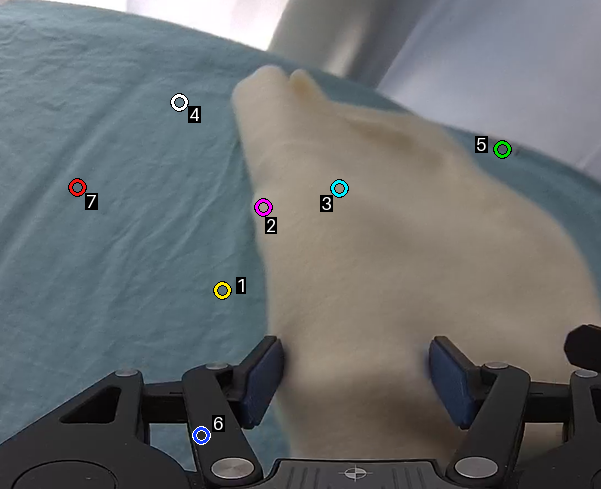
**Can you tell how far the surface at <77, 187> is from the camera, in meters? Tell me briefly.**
About 0.223 meters from the camera.

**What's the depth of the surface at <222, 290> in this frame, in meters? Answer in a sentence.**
It's roughly 0.212 meters from the lens.

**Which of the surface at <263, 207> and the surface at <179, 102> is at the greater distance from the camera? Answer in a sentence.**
The surface at <179, 102> is further away.

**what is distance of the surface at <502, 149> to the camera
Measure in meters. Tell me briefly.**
Estimated at 0.451 meters.

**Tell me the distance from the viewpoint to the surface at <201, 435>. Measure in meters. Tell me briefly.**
Estimated at 0.073 meters.

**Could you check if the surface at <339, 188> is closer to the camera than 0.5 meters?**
Yes.

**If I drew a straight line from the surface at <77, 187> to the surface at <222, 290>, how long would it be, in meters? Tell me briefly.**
About 0.112 meters.

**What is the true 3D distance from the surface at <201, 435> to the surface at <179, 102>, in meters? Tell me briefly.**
approx 0.278 meters

